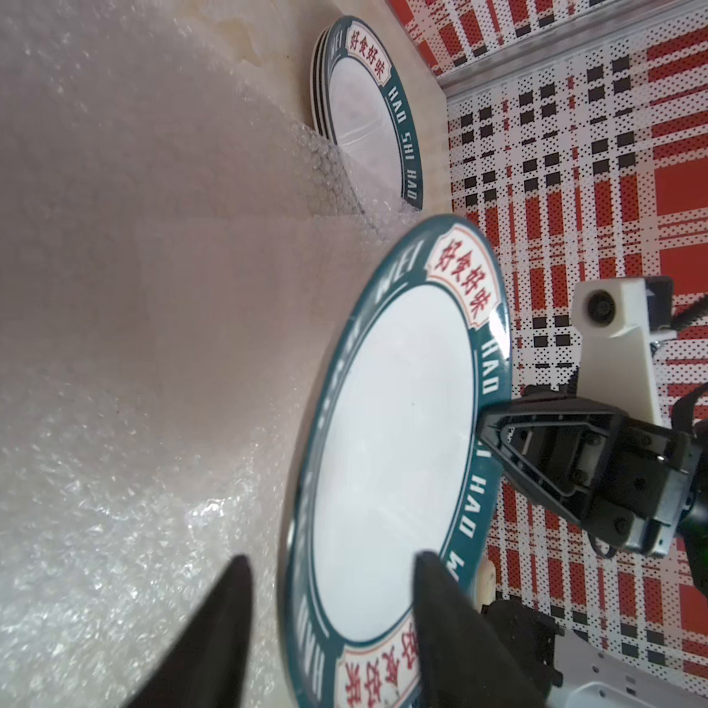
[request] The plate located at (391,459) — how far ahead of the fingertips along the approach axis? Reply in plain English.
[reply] Counting only the direction the gripper points, the plate located at (391,459) is ahead of the jaw tips by 7.8cm.
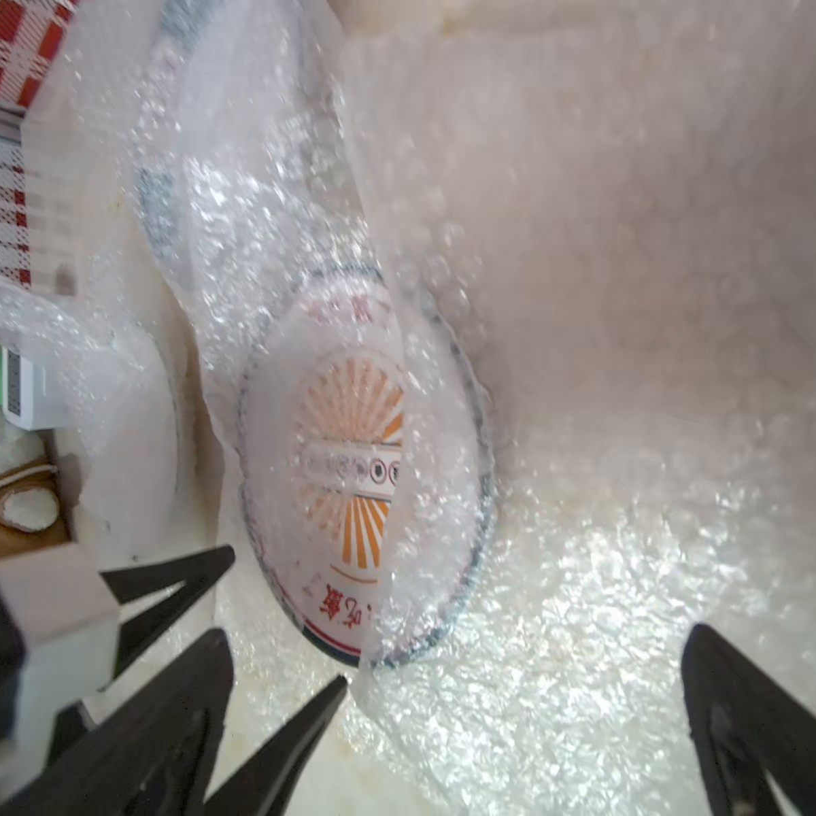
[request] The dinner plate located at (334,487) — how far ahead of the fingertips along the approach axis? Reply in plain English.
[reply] Counting only the direction the gripper points, the dinner plate located at (334,487) is ahead of the jaw tips by 13.8cm.
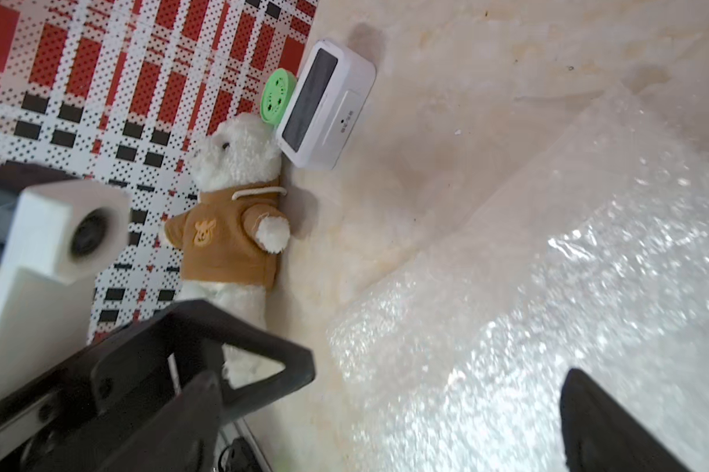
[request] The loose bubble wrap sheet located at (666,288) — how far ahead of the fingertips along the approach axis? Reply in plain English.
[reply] Counting only the direction the gripper points, the loose bubble wrap sheet located at (666,288) is ahead of the jaw tips by 10.5cm.
